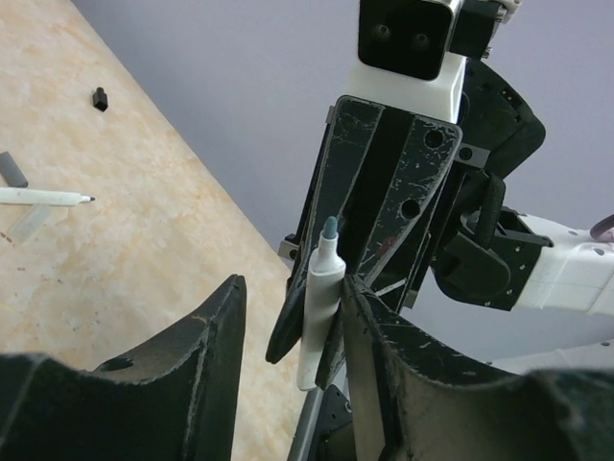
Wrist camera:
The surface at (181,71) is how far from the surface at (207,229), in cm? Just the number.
30.8
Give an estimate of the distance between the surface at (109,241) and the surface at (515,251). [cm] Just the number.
33.8
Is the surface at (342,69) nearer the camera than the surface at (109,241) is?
No
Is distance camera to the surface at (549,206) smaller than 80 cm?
Yes
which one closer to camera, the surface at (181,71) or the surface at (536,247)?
surface at (536,247)
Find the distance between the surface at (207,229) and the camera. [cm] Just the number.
53.0
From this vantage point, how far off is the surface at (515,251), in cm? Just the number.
28.1
